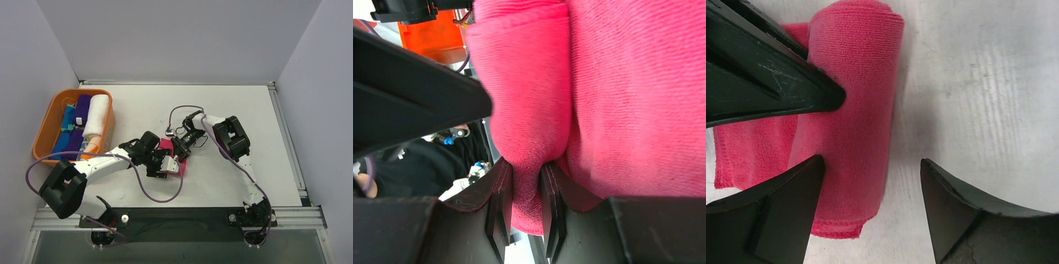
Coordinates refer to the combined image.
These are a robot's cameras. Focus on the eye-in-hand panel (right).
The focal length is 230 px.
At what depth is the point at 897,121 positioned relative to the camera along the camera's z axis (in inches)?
7.08

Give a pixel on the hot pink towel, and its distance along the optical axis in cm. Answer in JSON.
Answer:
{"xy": [851, 105], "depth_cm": 14.0}

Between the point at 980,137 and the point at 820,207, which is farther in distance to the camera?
the point at 980,137

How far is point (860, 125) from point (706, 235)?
0.331ft

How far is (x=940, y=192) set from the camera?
102mm

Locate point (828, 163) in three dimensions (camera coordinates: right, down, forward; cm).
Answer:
(-3.5, 2.0, 14.5)

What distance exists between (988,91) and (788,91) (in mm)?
132

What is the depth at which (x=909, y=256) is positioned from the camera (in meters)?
0.20

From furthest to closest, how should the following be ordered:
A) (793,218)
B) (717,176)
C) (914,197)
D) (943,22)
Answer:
1. (717,176)
2. (914,197)
3. (943,22)
4. (793,218)

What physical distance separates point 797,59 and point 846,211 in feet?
0.32

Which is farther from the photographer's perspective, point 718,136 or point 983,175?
point 718,136

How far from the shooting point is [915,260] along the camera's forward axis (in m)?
0.20

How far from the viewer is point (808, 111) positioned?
135 millimetres

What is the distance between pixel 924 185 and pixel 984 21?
115 millimetres

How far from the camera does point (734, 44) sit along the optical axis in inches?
4.31

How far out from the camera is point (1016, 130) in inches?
6.48

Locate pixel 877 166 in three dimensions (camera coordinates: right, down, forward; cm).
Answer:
(-0.3, 2.5, 15.9)

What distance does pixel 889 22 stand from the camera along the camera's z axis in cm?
13.6
